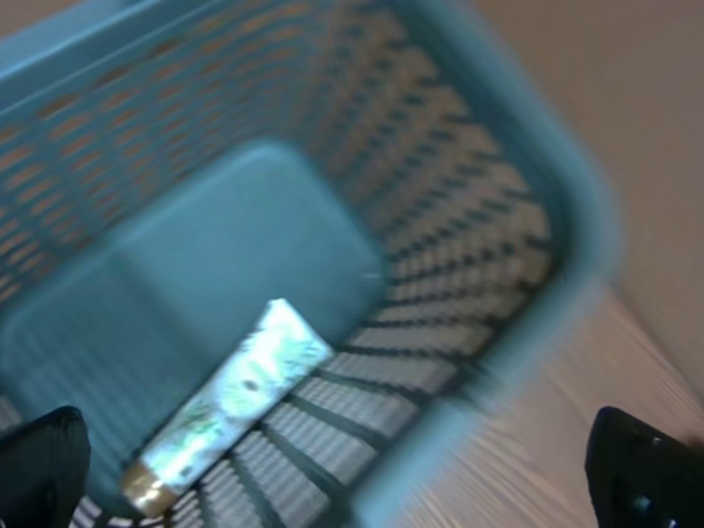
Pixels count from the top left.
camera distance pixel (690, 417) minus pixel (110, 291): 22.4 centimeters
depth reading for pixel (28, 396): 40.0 centimeters
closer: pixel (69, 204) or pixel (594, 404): Pixel (69, 204)
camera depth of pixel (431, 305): 41.7 centimeters
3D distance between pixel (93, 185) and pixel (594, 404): 61.8 centimeters
